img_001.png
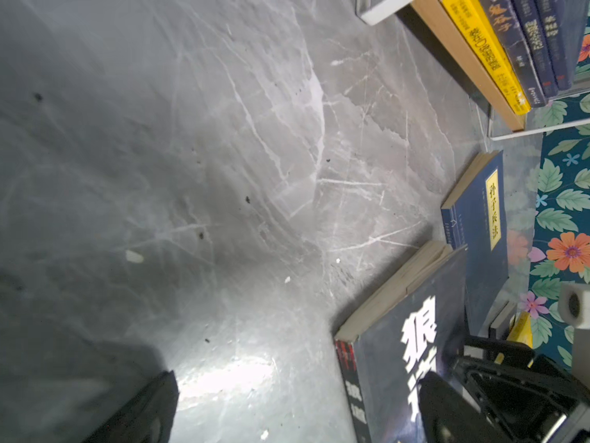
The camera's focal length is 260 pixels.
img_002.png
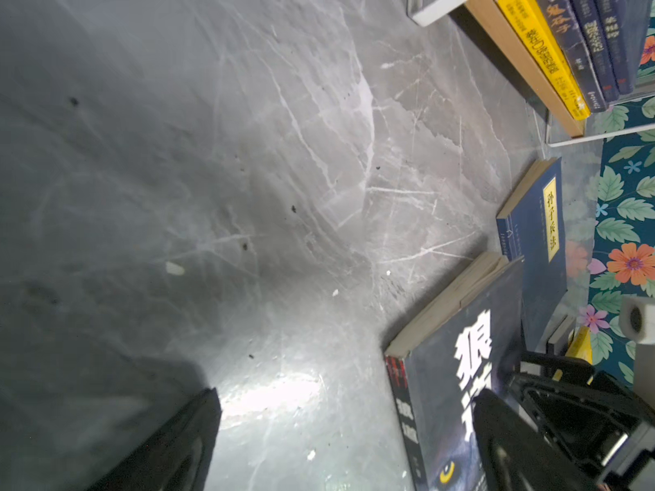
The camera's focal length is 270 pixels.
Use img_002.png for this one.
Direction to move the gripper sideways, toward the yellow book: right.
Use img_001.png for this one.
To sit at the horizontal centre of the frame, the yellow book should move left.
